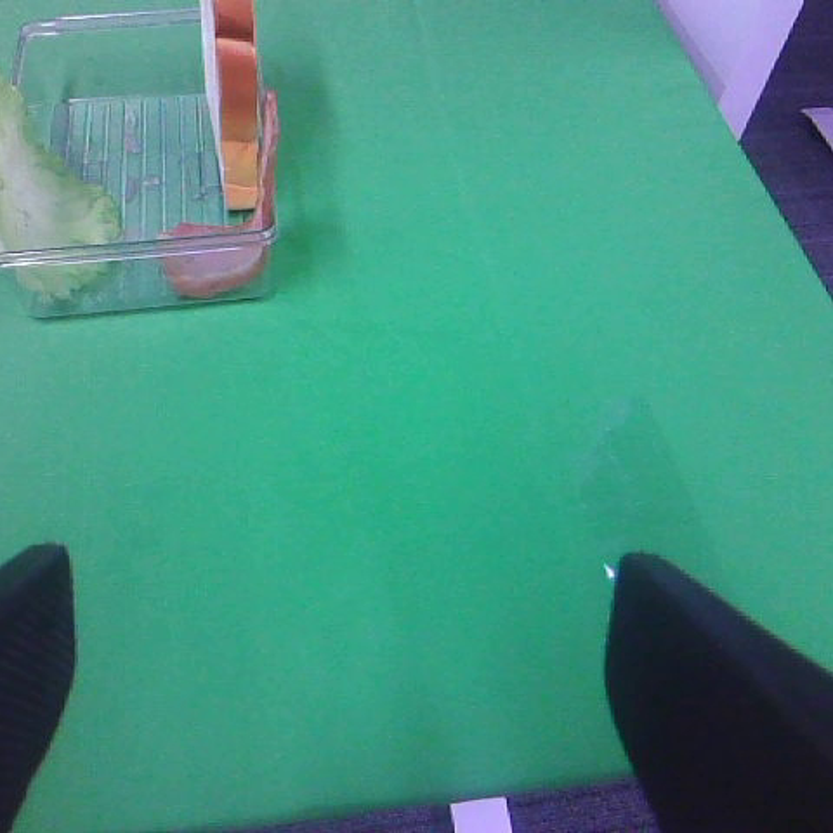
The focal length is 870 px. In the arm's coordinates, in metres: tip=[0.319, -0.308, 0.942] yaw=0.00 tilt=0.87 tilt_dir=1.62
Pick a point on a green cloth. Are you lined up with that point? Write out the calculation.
Green cloth: pixel (549, 346)
Spot straight below the gripper: (366, 768)
Offset right in the image ≈ 0.090 m
Offset up in the image ≈ 0.188 m
Image right, in the arm's axes = (cos(yaw), sin(yaw)) = (cos(0.00), sin(0.00)) = (1.000, 0.000)
Image up, in the arm's axes = (-sin(yaw), cos(yaw)) = (0.000, 1.000)
Move = offset right × image right + offset up × image up = 0.090 × (1.000, 0.000) + 0.188 × (0.000, 1.000) = (0.090, 0.188) m
Target = tip + move = (0.319, -0.308) + (0.090, 0.188) = (0.409, -0.120) m
Distance to move = √(0.090² + 0.188²) = 0.208 m
Lined up (within 0.02 m)? 0.208 ≥ 0.02, so no
